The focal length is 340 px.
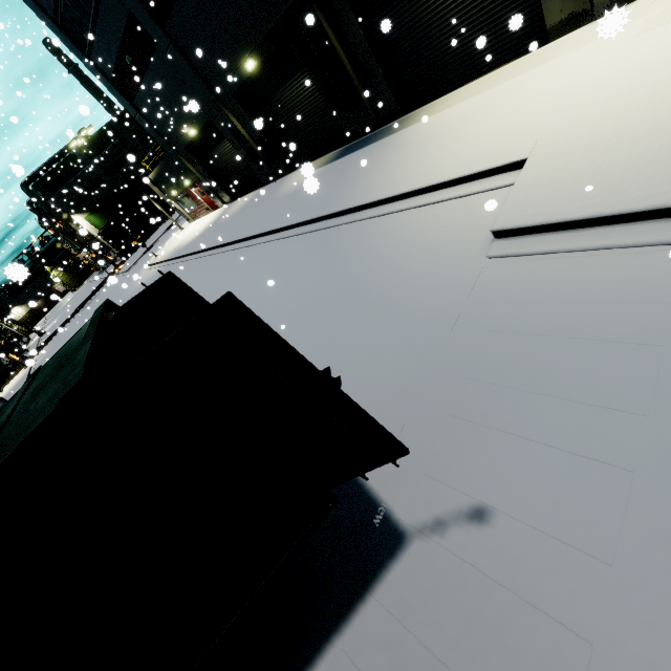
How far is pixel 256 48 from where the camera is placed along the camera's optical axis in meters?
13.7

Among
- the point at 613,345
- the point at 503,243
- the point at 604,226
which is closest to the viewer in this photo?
the point at 613,345

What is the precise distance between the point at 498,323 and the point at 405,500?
2.76 metres

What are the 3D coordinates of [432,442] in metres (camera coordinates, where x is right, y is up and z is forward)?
(1.25, -1.39, 4.33)

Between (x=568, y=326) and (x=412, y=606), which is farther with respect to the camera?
(x=568, y=326)

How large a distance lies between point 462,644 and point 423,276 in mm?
5305

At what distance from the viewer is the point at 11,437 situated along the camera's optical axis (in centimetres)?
206

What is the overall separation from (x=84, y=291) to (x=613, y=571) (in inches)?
3640

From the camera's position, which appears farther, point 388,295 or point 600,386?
point 388,295

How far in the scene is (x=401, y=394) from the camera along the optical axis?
5109 mm

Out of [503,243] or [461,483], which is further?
[503,243]

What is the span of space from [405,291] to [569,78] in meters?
6.04

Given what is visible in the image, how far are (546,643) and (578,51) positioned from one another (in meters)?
11.1

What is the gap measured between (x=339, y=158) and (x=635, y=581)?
15.3 meters

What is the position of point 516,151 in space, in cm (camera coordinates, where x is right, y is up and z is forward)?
(362, 368, 671)

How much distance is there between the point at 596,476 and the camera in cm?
315

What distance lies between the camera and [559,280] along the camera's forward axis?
15.4 ft

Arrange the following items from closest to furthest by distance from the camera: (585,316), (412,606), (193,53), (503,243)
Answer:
(412,606)
(585,316)
(503,243)
(193,53)

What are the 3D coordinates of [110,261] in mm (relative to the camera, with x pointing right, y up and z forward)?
(-31568, 10375, 47094)

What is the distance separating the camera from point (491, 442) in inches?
154

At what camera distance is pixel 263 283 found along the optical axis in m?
11.5

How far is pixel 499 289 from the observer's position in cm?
520

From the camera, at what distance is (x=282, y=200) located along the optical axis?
15914 mm
